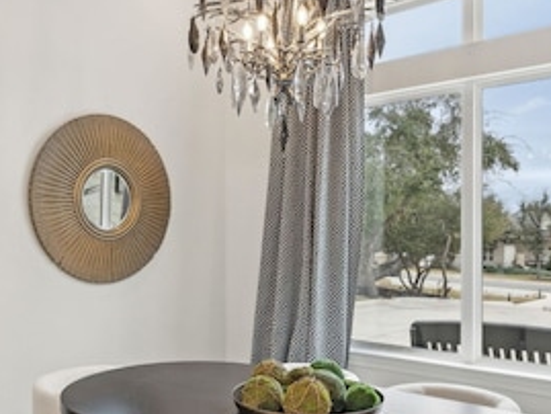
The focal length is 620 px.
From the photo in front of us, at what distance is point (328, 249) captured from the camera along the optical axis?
375 cm

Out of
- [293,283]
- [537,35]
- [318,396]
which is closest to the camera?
[318,396]

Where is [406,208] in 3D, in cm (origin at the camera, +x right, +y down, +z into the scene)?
(77, 2, 377)

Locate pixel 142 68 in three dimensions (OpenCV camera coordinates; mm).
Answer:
(-849, -858, 3983)

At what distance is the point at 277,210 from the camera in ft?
13.2

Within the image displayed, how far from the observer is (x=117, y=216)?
12.4 feet

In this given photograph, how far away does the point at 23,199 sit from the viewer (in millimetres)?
3284

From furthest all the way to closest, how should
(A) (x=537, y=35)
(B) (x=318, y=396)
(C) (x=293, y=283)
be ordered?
(C) (x=293, y=283)
(A) (x=537, y=35)
(B) (x=318, y=396)

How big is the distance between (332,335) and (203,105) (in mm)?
1853

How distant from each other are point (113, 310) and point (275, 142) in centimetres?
150

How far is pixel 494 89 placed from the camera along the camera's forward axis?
348 centimetres

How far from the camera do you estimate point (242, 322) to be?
4380 millimetres

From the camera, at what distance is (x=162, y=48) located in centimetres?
413

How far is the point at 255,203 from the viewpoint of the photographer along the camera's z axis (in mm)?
4366

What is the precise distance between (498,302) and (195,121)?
2.27 meters

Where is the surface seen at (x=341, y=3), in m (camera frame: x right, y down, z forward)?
(0.25, -0.79, 2.54)

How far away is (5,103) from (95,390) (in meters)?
1.78

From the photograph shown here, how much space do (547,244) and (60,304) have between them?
2.64 metres

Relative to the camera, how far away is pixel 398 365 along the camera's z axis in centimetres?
361

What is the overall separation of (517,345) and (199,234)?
2132mm

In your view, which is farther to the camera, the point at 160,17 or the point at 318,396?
the point at 160,17

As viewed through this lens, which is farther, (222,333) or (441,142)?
(222,333)

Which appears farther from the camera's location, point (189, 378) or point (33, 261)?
point (33, 261)
